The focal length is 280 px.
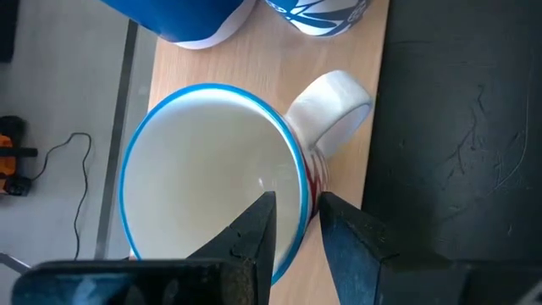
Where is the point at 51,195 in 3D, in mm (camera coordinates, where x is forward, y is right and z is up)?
(1601, -1312, -236)

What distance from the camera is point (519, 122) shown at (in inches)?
7.28

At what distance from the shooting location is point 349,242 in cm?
7.4

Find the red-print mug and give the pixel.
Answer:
(212, 169)

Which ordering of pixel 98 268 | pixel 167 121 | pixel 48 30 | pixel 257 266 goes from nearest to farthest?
pixel 98 268 < pixel 257 266 < pixel 167 121 < pixel 48 30

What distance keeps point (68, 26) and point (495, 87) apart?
2.067m

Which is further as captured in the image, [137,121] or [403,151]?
[137,121]

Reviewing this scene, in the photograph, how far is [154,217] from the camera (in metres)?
0.133

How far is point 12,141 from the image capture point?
164.9cm

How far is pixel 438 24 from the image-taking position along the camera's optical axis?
0.203 metres

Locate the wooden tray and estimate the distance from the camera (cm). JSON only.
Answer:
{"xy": [355, 161], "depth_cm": 18.4}

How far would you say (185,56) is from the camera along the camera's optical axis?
23.7 centimetres

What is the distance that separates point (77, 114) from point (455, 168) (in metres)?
1.845

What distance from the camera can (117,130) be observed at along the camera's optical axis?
1.432 m

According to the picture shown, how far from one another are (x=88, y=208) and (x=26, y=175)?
0.577 m

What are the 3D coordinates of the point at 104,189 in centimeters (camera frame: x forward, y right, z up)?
(145.2, -90.0, -18.2)

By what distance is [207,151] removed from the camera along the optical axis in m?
0.140

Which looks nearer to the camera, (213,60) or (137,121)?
(213,60)

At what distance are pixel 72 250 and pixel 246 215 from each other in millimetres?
1904
